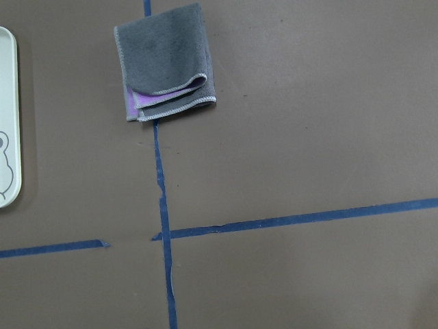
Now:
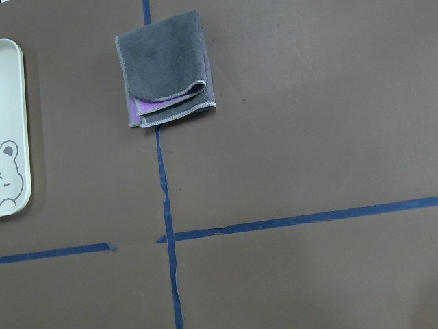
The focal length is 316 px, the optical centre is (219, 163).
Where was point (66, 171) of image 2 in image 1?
[58, 165]
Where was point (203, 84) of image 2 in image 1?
[204, 78]
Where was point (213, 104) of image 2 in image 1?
[214, 99]
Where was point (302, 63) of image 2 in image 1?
[305, 60]
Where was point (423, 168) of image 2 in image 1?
[425, 169]
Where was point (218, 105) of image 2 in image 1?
[219, 100]
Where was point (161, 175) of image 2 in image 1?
[158, 170]
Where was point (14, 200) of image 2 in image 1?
[3, 193]
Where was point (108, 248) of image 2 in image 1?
[101, 245]
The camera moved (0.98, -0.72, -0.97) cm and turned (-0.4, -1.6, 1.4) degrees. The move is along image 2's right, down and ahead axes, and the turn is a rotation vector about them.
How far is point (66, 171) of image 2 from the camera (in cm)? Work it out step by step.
Same point in image 1: (58, 165)
Lens distortion: small
Without the rotation = (58, 165) rotated by (0.4, 1.6, -1.4) degrees = (69, 167)
Parallax in y = 167 - 171 = -4 px, too small to triangulate
Depth ≈ 44.0 cm
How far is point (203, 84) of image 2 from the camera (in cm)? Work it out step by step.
Same point in image 1: (204, 78)
Lens distortion: small
Without the rotation = (204, 78) rotated by (0.4, 1.6, -1.4) degrees = (211, 76)
Parallax in x = 211 - 203 = 8 px, too small to triangulate
Depth ≈ 38.6 cm
